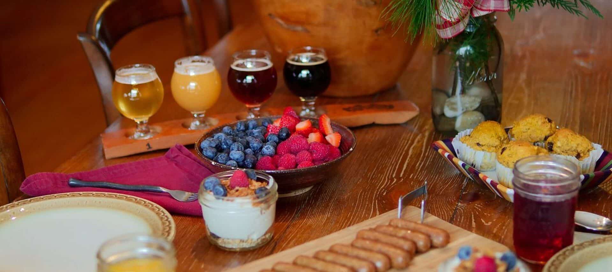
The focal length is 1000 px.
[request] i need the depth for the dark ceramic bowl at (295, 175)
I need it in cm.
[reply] The camera is 118.5cm from the dark ceramic bowl at (295, 175).
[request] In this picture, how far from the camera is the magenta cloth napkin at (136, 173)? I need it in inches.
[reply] Looks like 50.7in.
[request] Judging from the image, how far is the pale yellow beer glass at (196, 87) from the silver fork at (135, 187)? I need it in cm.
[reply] About 26.3cm apart.
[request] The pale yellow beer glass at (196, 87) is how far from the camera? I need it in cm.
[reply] That's 144.4cm.
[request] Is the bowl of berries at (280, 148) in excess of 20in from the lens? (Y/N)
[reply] Y
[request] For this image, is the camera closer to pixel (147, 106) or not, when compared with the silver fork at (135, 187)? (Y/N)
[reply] N
